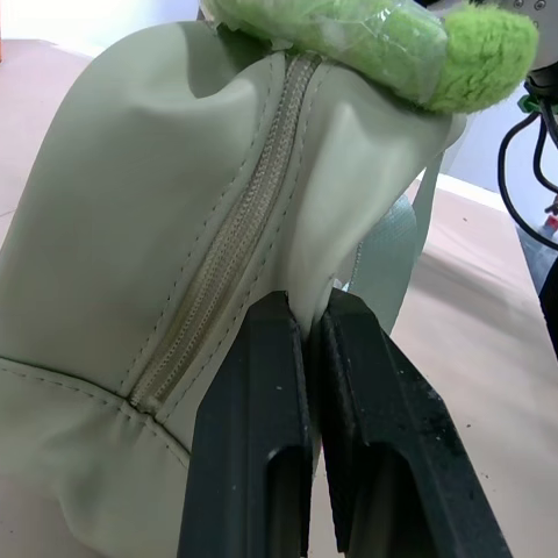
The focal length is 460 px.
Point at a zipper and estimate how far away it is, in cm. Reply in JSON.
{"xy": [224, 264], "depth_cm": 10.3}
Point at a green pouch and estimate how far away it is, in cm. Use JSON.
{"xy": [214, 169], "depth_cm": 10.2}
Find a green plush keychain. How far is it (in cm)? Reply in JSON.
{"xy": [459, 63], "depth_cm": 9.2}
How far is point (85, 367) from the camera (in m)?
0.114
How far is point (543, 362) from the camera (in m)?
0.334
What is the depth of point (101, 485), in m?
0.117
